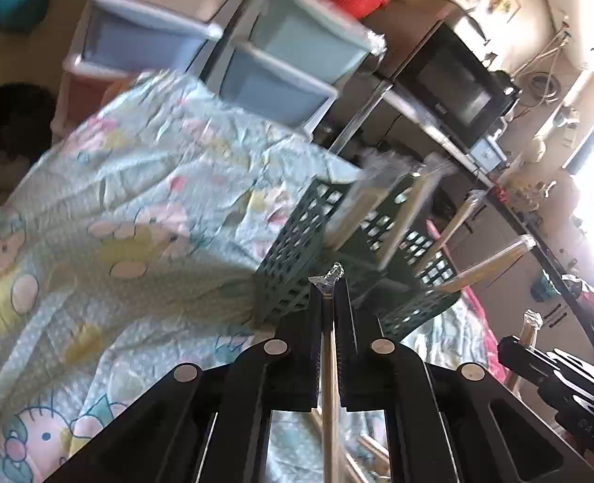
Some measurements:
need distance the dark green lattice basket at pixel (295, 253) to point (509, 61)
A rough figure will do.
187cm.
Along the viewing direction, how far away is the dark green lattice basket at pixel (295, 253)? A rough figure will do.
22cm.
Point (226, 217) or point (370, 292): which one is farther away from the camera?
Point (226, 217).
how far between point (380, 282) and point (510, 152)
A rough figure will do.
172cm.
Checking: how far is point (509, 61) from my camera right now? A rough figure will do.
111cm.
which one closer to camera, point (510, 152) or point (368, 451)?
Point (368, 451).
